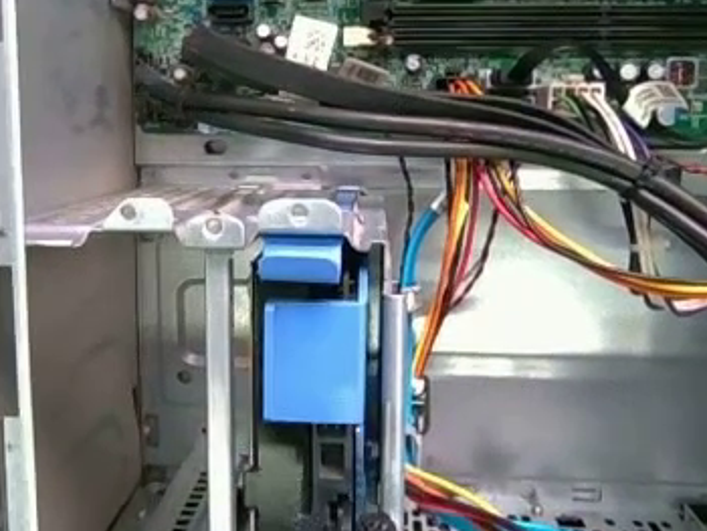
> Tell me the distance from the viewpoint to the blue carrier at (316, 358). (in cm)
Looks like 16.9 cm.
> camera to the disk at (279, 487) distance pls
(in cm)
Approximately 17.9 cm.
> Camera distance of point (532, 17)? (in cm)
About 28.5 cm.
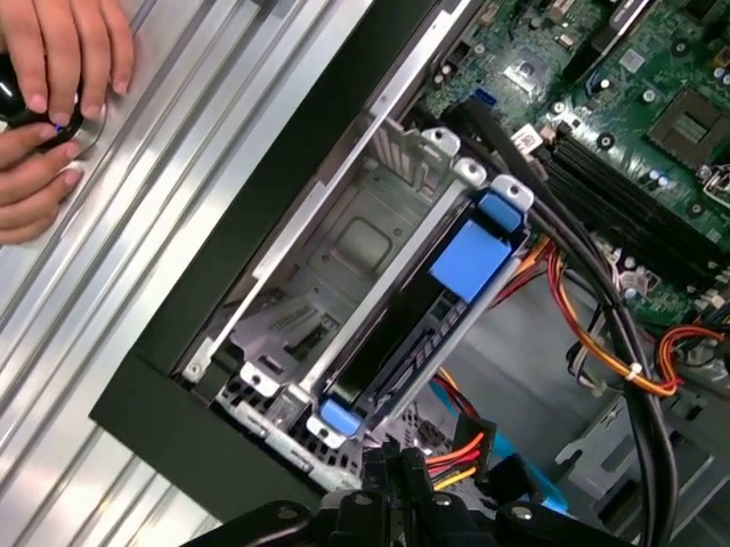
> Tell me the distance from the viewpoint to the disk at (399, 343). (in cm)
Looks like 18.6 cm.
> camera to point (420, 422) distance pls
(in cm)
Approximately 32.4 cm.
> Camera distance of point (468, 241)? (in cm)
About 17.6 cm.
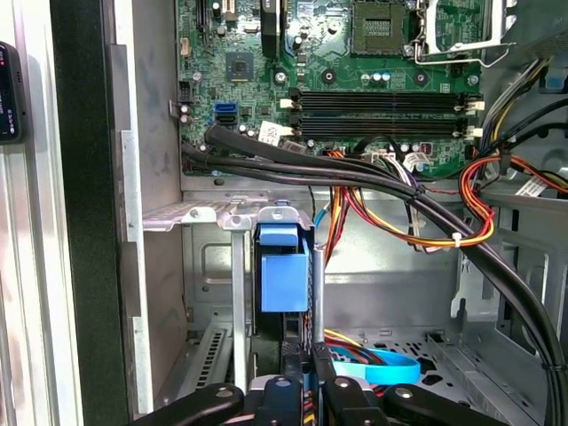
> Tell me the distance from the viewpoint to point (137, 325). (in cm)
Looks like 14.7 cm.
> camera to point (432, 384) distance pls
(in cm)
Approximately 25.6 cm.
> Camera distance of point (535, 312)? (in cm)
About 19.6 cm.
